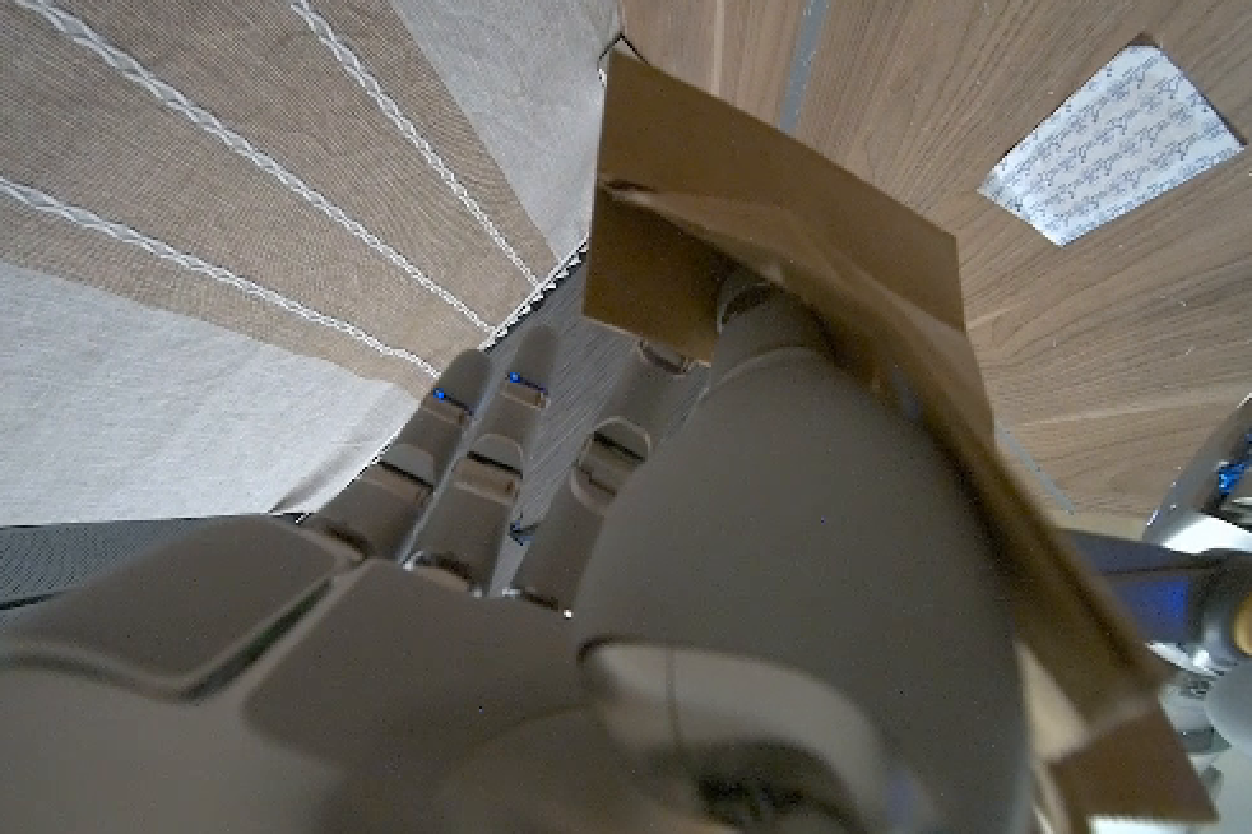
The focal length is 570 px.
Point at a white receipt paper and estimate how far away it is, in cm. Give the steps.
Location: (1113, 141)
Edge pixels: (1061, 108), (1143, 203)
Span in the image = √((1143 − 1061)² + (203 − 108)²) = 125 px
True span ≈ 6.3 cm
Distance from the camera = focal length × true span / span in the image = 570 × 6.3 / 125 = 28.7 cm
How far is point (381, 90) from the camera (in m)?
0.510
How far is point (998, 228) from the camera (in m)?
0.401
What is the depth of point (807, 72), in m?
0.458
